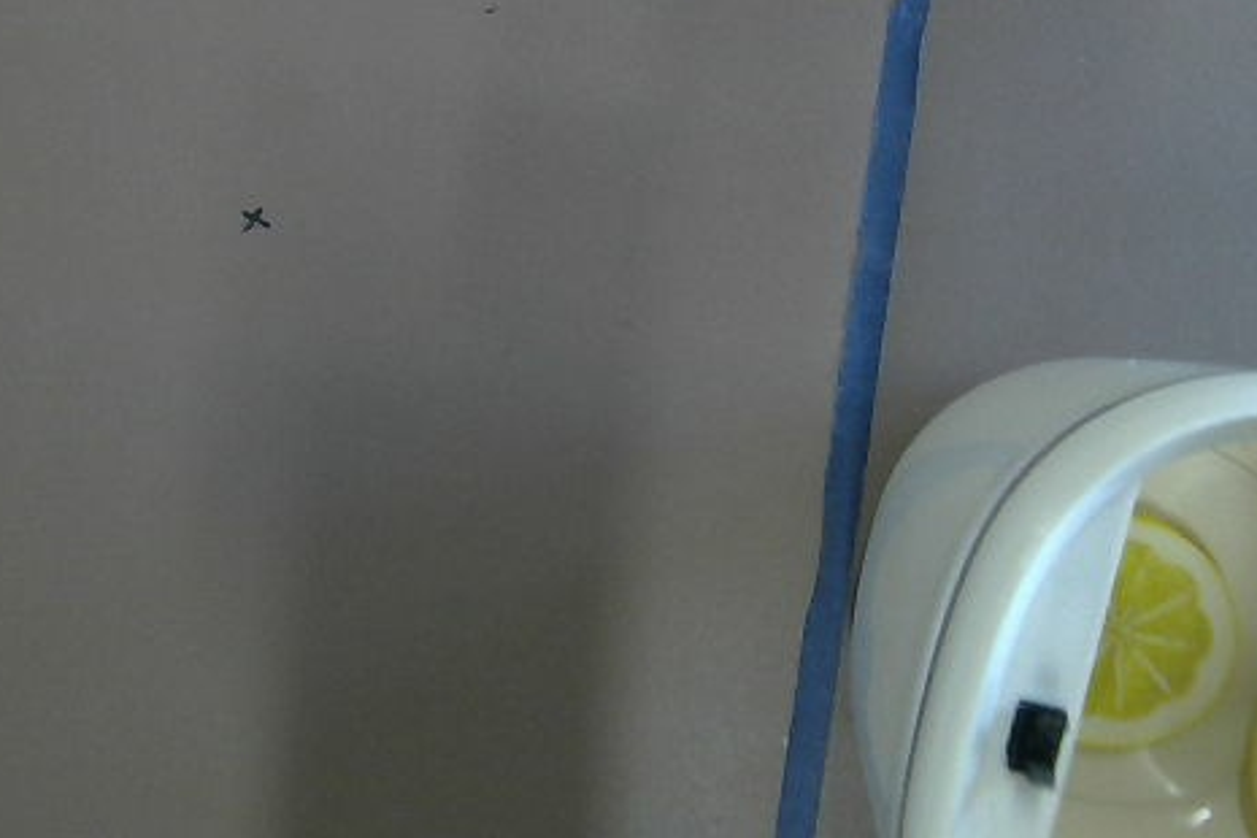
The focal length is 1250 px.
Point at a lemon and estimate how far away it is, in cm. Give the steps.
Position in the image: (1163, 663)
Edge pixels: (1146, 745), (1191, 542)
Apparent span = √((1191 − 1146)² + (745 − 542)²) = 208 px
True span ≈ 5.3 cm
Distance from the camera = focal length × true span ÷ apparent span = 1250 × 5.3 ÷ 208 = 31.9 cm
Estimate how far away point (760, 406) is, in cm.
33.2
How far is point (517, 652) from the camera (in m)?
0.34
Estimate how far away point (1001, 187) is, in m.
0.33
